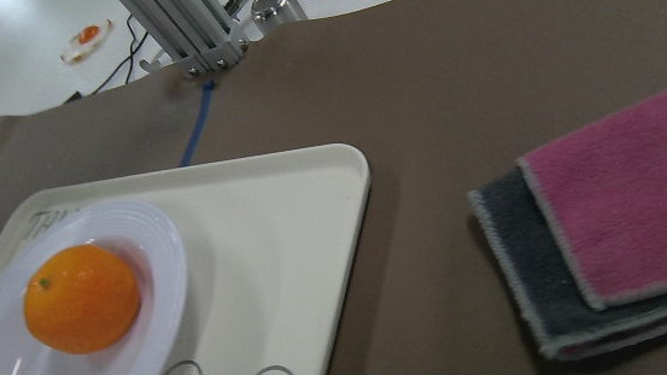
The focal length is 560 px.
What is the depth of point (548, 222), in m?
0.282
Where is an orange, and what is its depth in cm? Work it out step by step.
Location: (83, 298)
Opposite edges: (65, 352), (100, 247)
Size in pixels = √((100 - 65)² + (352 - 247)²) = 111 px
Real size ≈ 7.4 cm
Depth = focal length · real size / size in pixels = 560 · 7.4 / 111 = 37.3 cm
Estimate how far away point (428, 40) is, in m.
0.423
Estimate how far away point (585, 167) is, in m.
0.282
